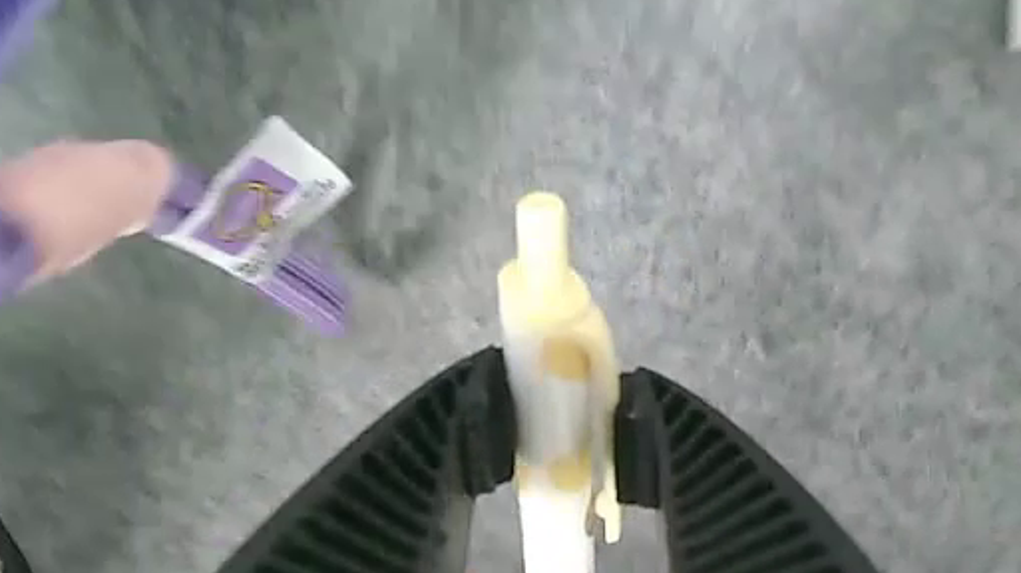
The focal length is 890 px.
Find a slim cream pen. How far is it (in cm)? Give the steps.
Location: (556, 337)
Edges: (515, 460), (610, 452)
Span in the image = √((610 - 515)² + (460 - 452)²) = 95 px
Real span ≈ 1.3 cm
Depth = focal length · real span / span in the image = 890 · 1.3 / 95 = 12.2 cm
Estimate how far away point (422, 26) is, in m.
0.24
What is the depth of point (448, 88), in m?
0.24
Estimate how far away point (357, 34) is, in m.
0.24
